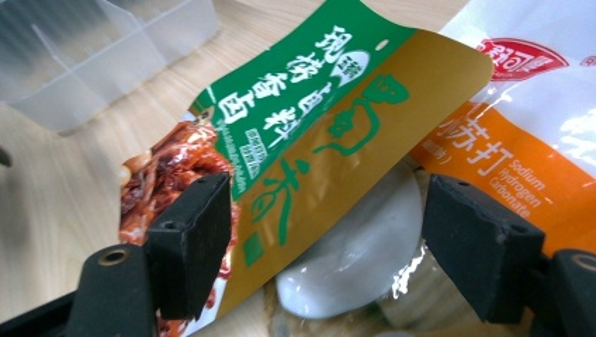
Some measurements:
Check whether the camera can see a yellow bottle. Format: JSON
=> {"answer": false}
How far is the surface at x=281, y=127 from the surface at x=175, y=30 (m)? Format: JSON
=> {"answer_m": 0.211}
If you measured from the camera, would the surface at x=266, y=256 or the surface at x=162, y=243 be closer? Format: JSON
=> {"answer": "surface at x=162, y=243"}
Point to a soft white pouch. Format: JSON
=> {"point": [366, 253]}
